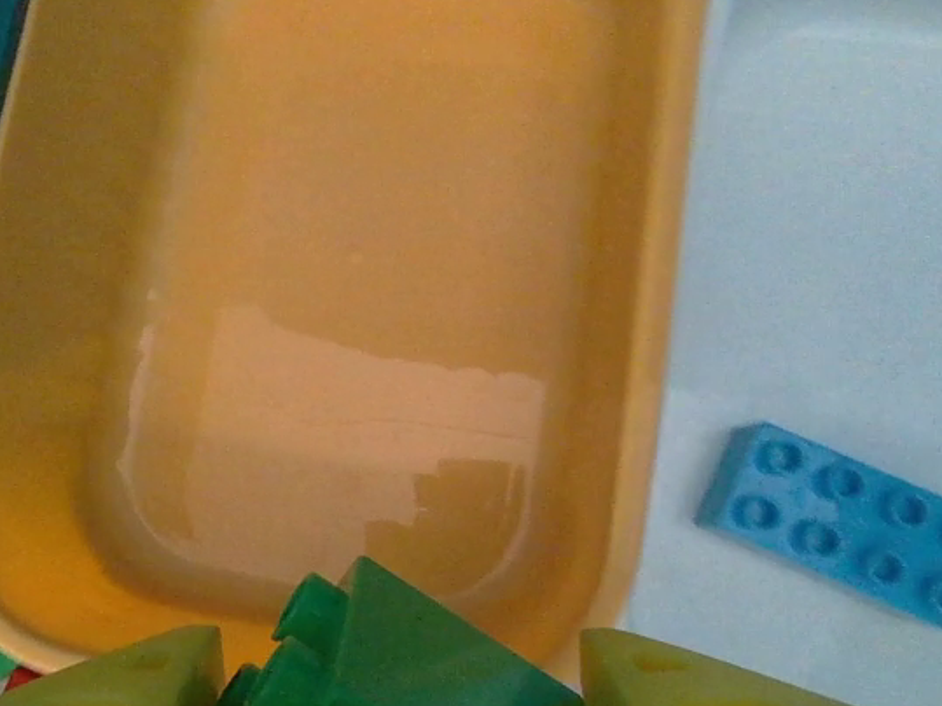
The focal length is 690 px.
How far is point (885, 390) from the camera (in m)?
0.196
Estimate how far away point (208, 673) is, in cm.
7.9
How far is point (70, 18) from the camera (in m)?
0.179
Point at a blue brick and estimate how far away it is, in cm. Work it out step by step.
Position in the image: (864, 526)
Edge pixels: (821, 574), (868, 465)
Span in the image = sqrt((868 - 821)^2 + (574 - 465)^2) = 119 px
True span ≈ 3.1 cm
Depth = focal length * true span / span in the image = 690 * 3.1 / 119 = 18.0 cm
